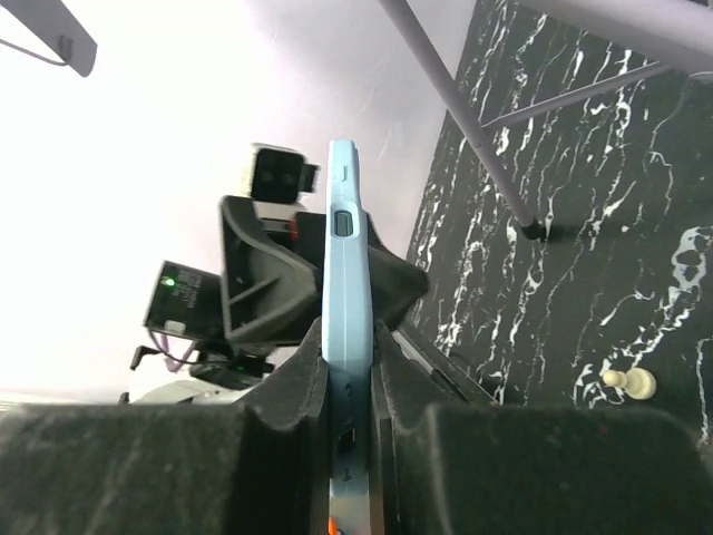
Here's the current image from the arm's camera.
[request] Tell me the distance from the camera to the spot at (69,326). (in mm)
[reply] 769
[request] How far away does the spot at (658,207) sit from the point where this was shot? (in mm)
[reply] 320
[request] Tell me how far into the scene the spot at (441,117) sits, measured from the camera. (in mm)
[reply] 794
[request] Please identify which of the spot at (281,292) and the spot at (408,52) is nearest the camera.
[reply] spot at (281,292)
